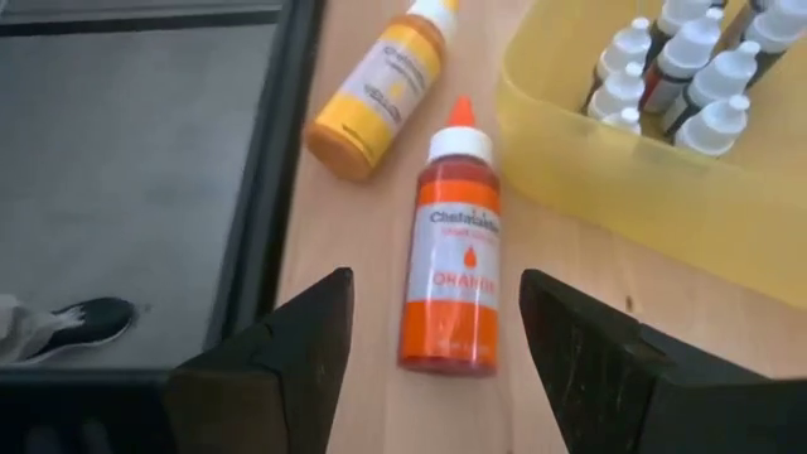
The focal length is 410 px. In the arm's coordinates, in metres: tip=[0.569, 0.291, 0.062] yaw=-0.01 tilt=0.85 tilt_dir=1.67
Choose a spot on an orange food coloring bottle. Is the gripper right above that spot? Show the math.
Orange food coloring bottle: pixel (460, 257)
Where the gripper would land: (444, 317)
Error right in the picture ~ 0.007 m
Error up in the picture ~ 0.020 m
Picture right, in the arm's axes = (cos(yaw), sin(yaw)) = (cos(-0.01), sin(-0.01)) = (1.000, -0.010)
Picture up, in the arm's axes = (-sin(yaw), cos(yaw)) = (0.010, 1.000)
Move = error right * picture right + error up * picture up = 0.007 * (1.000, -0.010) + 0.020 * (0.010, 1.000) = (0.007, 0.020) m
New position = tip + move = (0.569, 0.291) + (0.007, 0.020) = (0.576, 0.311) m
Distance to move = sqrt(0.007**2 + 0.020**2) = 0.021 m
Lined up (within 0.02 m)? 0.021 >= 0.02, so no
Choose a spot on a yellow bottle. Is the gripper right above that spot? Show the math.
Yellow bottle: pixel (377, 87)
Where the gripper would land: (444, 317)
Error right in the picture ~ -0.025 m
Error up in the picture ~ 0.104 m
Picture right, in the arm's axes = (cos(yaw), sin(yaw)) = (cos(-0.01), sin(-0.01)) = (1.000, -0.010)
Picture up, in the arm's axes = (-sin(yaw), cos(yaw)) = (0.010, 1.000)
Move = error right * picture right + error up * picture up = -0.025 * (1.000, -0.010) + 0.104 * (0.010, 1.000) = (-0.024, 0.104) m
New position = tip + move = (0.569, 0.291) + (-0.024, 0.104) = (0.545, 0.395) m
Distance to move = sqrt((-0.024)**2 + 0.104**2) = 0.107 m
Lined up (within 0.02 m)? 0.107 >= 0.02, so no
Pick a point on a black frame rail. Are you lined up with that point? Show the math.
Black frame rail: pixel (284, 114)
Where the gripper would land: (444, 317)
Error right in the picture ~ -0.081 m
Error up in the picture ~ 0.119 m
Picture right, in the arm's axes = (cos(yaw), sin(yaw)) = (cos(-0.01), sin(-0.01)) = (1.000, -0.010)
Picture up, in the arm's axes = (-sin(yaw), cos(yaw)) = (0.010, 1.000)
Move = error right * picture right + error up * picture up = -0.081 * (1.000, -0.010) + 0.119 * (0.010, 1.000) = (-0.080, 0.120) m
New position = tip + move = (0.569, 0.291) + (-0.080, 0.120) = (0.489, 0.411) m
Distance to move = sqrt((-0.080)**2 + 0.120**2) = 0.144 m
Lined up (within 0.02 m)? 0.144 >= 0.02, so no
